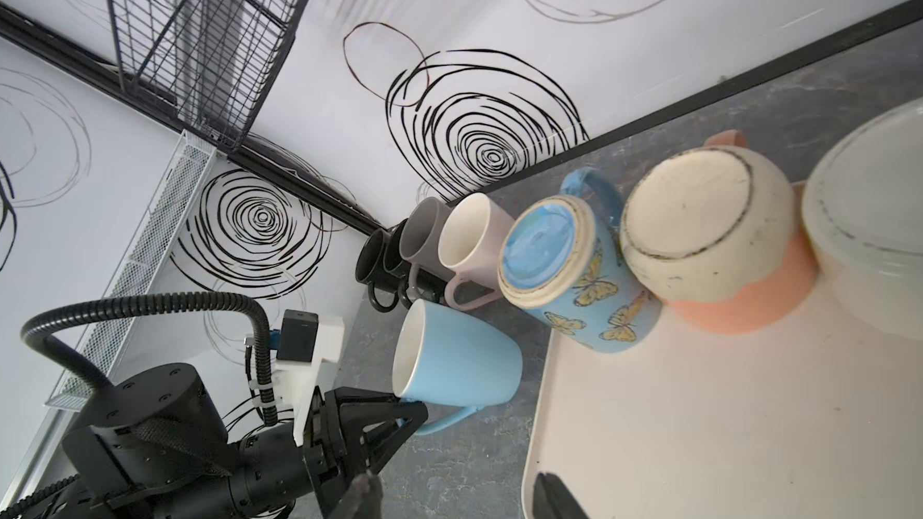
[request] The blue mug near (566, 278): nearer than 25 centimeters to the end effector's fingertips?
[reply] yep
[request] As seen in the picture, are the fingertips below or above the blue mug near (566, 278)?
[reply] below
